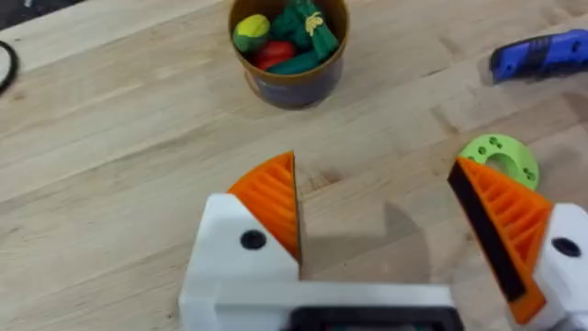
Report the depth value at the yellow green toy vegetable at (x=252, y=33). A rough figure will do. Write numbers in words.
Thirteen inches.
